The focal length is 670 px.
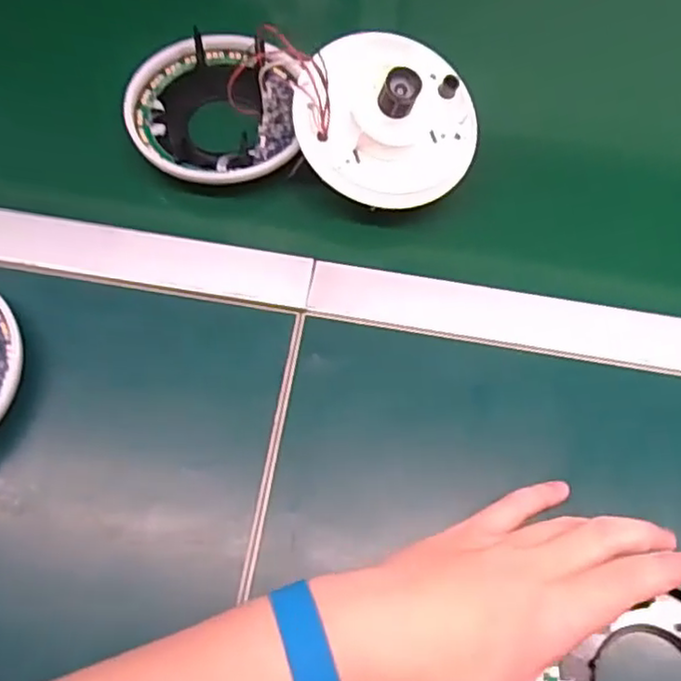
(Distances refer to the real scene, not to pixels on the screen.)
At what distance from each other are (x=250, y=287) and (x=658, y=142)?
477 millimetres

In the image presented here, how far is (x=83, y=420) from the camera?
39.7cm

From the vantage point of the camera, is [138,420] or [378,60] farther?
[378,60]

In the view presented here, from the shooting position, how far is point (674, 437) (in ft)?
1.36

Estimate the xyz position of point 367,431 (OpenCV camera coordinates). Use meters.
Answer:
(0.017, 0.055, 0.409)

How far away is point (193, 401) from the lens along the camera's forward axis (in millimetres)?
409

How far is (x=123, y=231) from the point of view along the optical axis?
455 millimetres

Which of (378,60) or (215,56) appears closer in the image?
(378,60)

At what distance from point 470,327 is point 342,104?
16.9 centimetres

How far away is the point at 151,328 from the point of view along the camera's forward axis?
42.2cm

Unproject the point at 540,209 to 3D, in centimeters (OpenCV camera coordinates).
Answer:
(22.0, -14.4, 73.9)

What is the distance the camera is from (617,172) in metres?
0.70

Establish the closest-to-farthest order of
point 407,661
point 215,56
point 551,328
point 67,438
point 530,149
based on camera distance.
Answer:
point 407,661 → point 67,438 → point 551,328 → point 215,56 → point 530,149

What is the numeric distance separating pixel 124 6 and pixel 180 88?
0.44 metres

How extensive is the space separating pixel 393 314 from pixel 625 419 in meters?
0.16

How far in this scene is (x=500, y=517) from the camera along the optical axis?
36.5 centimetres

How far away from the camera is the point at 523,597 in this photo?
315mm

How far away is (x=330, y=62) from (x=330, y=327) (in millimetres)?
179

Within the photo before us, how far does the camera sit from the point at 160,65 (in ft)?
1.63

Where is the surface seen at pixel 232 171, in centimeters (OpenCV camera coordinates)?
(-7.5, -11.7, 46.5)

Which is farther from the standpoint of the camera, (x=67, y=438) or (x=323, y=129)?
(x=323, y=129)

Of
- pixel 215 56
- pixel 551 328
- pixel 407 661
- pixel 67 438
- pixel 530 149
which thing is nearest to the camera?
pixel 407 661

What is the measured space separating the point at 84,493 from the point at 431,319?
0.23 metres
